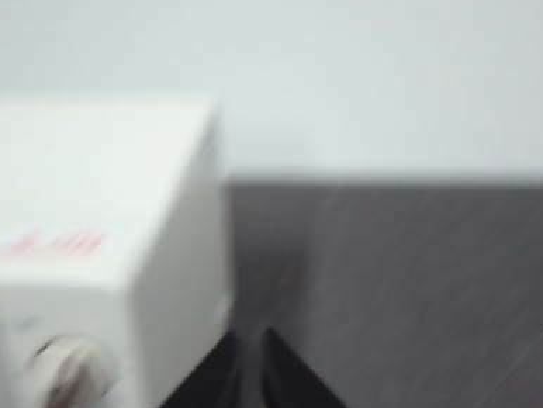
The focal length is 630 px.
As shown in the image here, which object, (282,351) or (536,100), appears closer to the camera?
(282,351)

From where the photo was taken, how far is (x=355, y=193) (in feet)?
2.31

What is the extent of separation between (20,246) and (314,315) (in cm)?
29.9

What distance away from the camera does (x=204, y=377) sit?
3.93 inches

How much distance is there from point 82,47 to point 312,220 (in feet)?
1.03

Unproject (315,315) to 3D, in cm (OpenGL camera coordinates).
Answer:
(3.7, -9.4, -53.2)

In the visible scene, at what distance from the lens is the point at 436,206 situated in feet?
2.21

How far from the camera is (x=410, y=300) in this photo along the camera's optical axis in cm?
54.6

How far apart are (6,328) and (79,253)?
4.9 cm

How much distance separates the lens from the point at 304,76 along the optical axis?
2.232 ft

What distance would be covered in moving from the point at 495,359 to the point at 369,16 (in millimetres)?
351

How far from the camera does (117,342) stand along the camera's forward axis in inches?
10.89

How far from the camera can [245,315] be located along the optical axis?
21.09 inches

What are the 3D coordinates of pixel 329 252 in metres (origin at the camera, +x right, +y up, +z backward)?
(0.056, -0.047, -0.610)

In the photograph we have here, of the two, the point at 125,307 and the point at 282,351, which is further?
the point at 125,307

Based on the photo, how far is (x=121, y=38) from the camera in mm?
678

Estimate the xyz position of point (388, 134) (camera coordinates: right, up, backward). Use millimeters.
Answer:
(129, 77, -704)

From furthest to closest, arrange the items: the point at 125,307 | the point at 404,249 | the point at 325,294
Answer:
1. the point at 404,249
2. the point at 325,294
3. the point at 125,307

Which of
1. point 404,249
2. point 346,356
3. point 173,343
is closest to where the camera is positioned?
point 173,343

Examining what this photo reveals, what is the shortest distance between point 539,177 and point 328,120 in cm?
24.1

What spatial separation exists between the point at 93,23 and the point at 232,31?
0.15 meters

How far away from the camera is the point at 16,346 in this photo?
28.7cm

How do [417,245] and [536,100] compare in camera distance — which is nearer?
[417,245]
